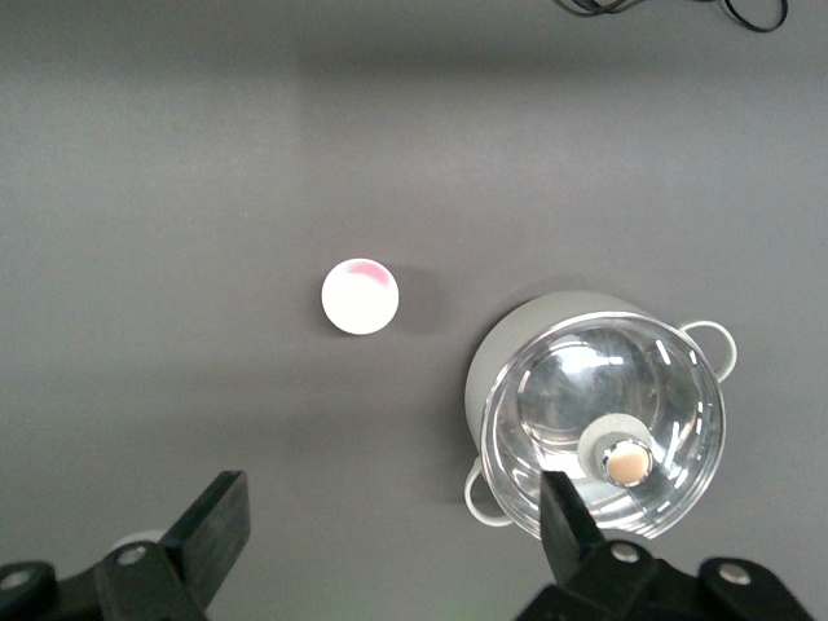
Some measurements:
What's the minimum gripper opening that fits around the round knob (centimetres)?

Approximately 3.9 cm

